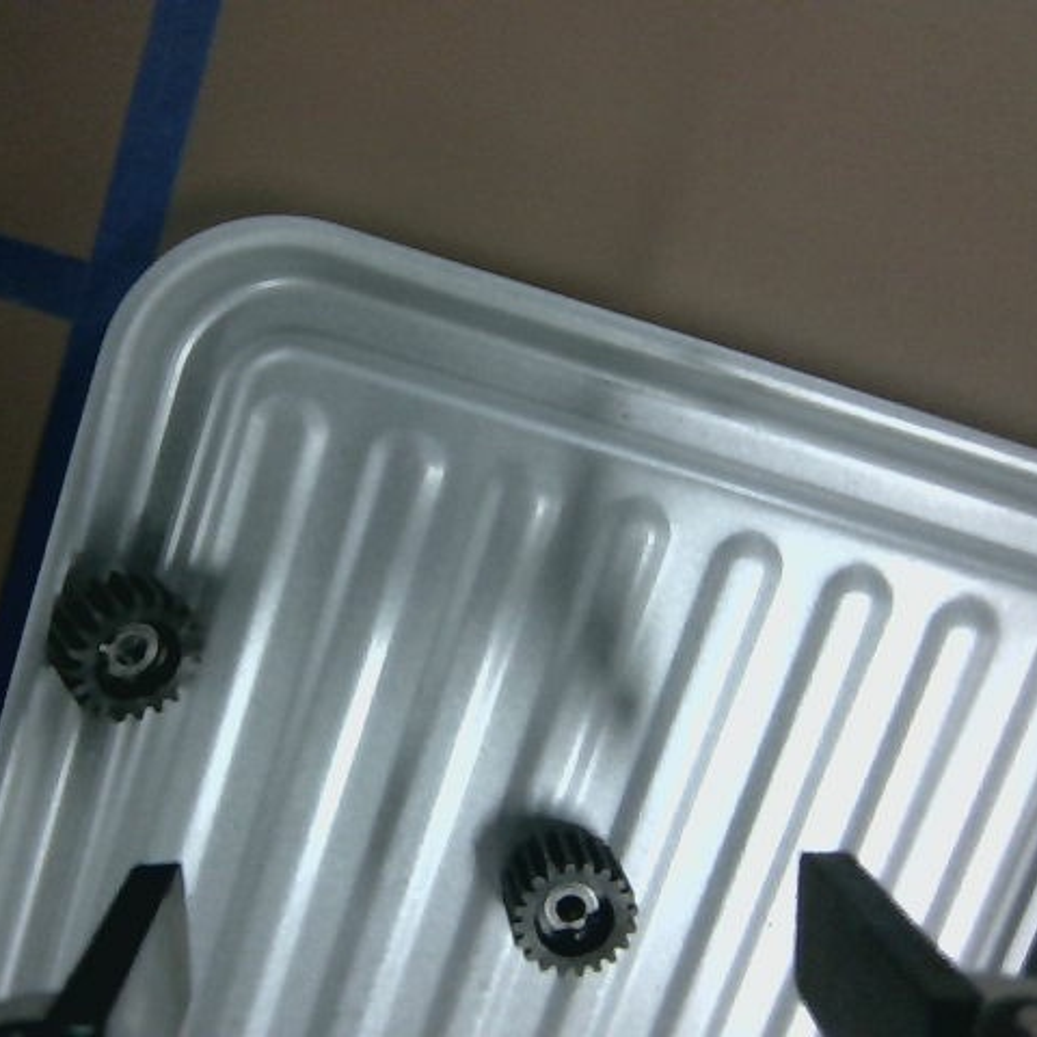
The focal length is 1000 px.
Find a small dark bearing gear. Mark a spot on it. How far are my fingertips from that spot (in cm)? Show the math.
Where the fingertips would meet: at (484, 880), depth ~ 16.0 cm
Small dark bearing gear: at (126, 638), depth ~ 15.7 cm
Forward = object depth - fingertip depth = 15.7 - 16.0 = -0.3 cm
Right of the fingertips ~ -5.6 cm
Down from the fingertips ~ -3.9 cm
Total distance = sqrt(forward**2 + right**2 + down**2) = sqrt((-0.3)**2 + (-5.6)**2 + (-3.9)**2) = 6.8 cm
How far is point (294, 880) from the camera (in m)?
0.178
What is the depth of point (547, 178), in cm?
16.3
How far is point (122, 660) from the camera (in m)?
0.157
